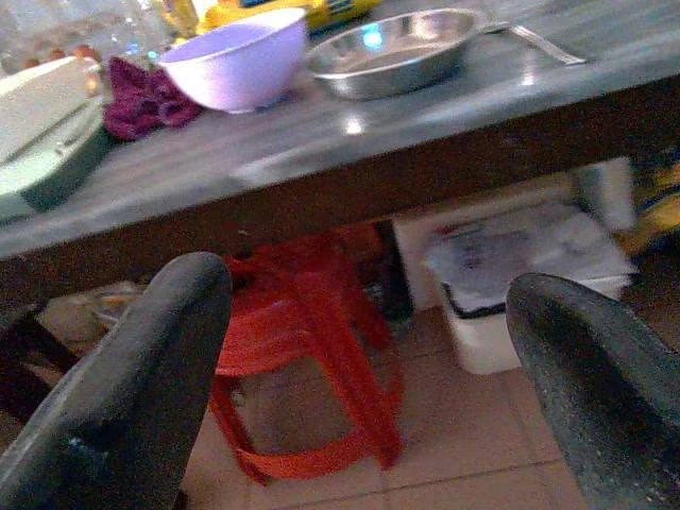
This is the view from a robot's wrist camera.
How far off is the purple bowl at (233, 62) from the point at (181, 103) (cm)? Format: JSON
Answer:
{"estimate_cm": 13.0}
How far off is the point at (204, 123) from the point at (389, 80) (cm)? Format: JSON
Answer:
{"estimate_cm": 21.5}
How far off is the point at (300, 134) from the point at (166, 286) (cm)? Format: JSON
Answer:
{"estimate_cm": 30.7}
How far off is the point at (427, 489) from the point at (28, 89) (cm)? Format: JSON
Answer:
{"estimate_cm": 87.7}
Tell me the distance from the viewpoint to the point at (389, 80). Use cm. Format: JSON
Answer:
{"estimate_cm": 34.2}
